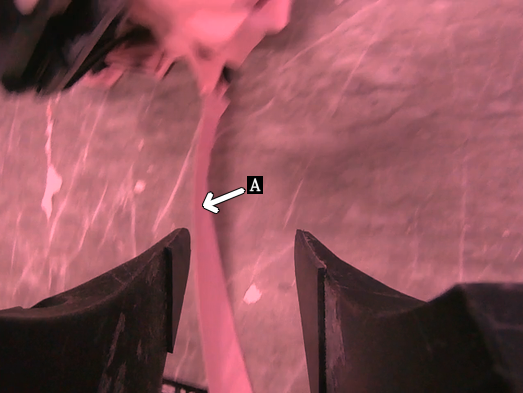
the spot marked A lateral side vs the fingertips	left
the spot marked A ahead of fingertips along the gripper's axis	63mm
